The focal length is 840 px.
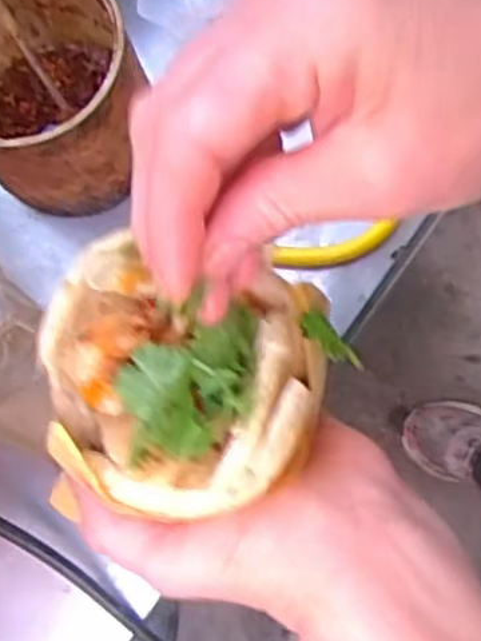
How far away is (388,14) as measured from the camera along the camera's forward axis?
0.608 ft

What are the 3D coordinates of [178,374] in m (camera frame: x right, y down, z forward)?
(-0.018, 0.016, 0.246)

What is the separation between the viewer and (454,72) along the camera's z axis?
7.59 inches

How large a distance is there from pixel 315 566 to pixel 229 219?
0.113 m

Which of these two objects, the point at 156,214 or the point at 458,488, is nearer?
the point at 156,214

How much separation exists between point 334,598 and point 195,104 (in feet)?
0.501

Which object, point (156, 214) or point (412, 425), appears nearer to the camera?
point (156, 214)

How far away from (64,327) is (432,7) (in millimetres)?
147

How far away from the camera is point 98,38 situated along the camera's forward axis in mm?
462

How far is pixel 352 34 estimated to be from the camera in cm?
18.3

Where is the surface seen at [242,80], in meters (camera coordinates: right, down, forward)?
(0.001, -0.053, 0.186)

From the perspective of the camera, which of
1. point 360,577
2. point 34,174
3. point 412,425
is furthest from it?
point 412,425

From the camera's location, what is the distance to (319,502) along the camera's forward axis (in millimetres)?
265

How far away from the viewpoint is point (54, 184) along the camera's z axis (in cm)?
42.7

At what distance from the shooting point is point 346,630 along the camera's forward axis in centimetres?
24.9

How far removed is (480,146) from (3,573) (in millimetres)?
334

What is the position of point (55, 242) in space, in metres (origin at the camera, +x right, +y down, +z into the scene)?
(-0.100, -0.043, 0.466)

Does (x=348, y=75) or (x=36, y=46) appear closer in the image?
(x=348, y=75)

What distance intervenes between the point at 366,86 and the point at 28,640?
13.47 inches

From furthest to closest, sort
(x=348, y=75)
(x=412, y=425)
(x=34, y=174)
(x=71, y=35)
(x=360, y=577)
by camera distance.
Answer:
(x=412, y=425)
(x=71, y=35)
(x=34, y=174)
(x=360, y=577)
(x=348, y=75)

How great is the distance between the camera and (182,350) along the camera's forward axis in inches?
9.78

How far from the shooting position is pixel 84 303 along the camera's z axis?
0.272m

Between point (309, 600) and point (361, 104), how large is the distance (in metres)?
0.150
